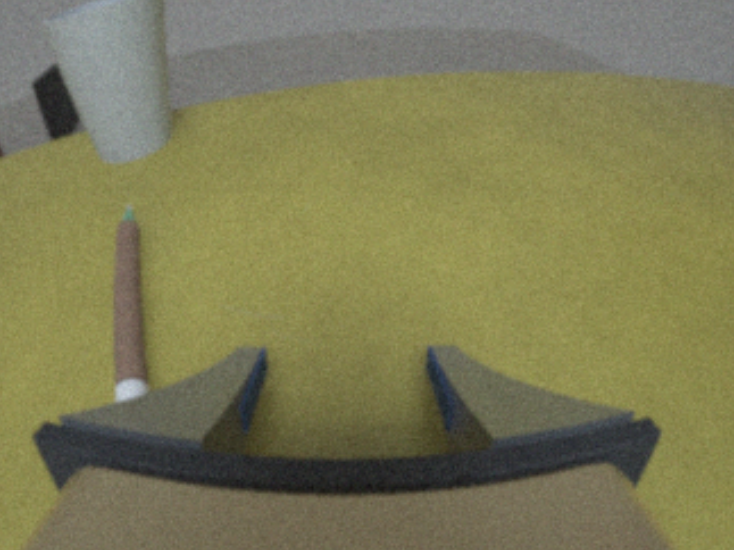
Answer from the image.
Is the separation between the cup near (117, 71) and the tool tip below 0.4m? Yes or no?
Yes
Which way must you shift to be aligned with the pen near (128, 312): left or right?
left
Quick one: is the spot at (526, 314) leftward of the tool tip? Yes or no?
No
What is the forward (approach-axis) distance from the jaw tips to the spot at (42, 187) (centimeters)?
10.5
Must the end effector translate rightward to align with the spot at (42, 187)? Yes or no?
No
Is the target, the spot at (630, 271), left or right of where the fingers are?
right
